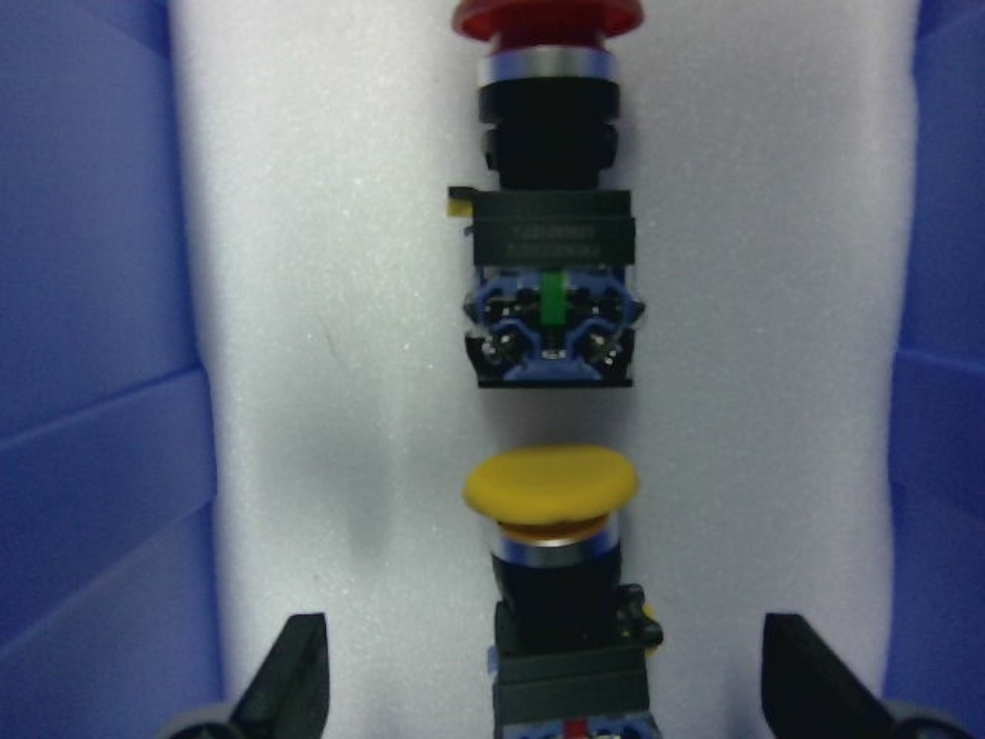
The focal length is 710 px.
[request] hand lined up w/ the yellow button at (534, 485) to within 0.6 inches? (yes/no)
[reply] no
